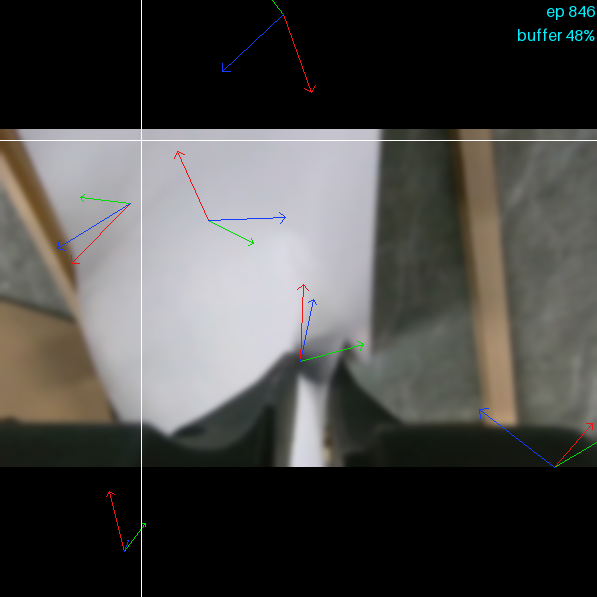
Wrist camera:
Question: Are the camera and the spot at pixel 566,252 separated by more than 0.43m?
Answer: no

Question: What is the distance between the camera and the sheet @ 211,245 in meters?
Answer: roughly 0.264m

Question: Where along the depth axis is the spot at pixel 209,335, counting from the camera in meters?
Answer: roughly 0.295m

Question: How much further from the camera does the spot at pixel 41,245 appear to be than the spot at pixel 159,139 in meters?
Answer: roughly 0.068m

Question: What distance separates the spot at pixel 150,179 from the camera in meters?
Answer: roughly 0.263m

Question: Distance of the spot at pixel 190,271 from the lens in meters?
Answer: roughly 0.280m

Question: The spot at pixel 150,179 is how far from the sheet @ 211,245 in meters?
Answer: roughly 0.059m

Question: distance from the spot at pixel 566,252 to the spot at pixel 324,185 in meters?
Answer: roughly 0.146m

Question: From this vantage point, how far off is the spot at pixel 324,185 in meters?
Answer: roughly 0.222m

